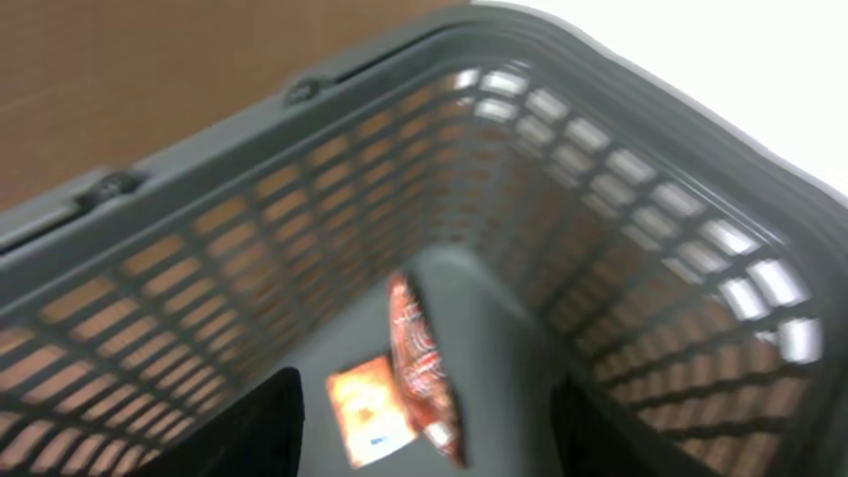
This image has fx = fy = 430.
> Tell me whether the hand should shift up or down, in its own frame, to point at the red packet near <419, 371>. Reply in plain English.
Shift down.
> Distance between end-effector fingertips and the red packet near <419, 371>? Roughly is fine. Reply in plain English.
That's about 30 centimeters.
